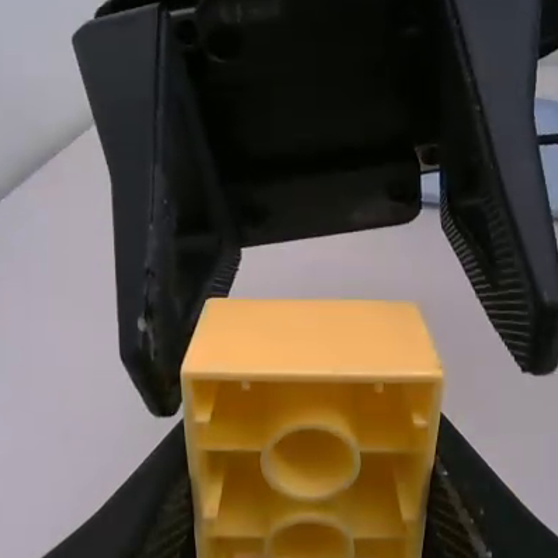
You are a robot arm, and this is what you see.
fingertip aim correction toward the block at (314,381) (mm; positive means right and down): 0, -28
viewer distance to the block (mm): 67
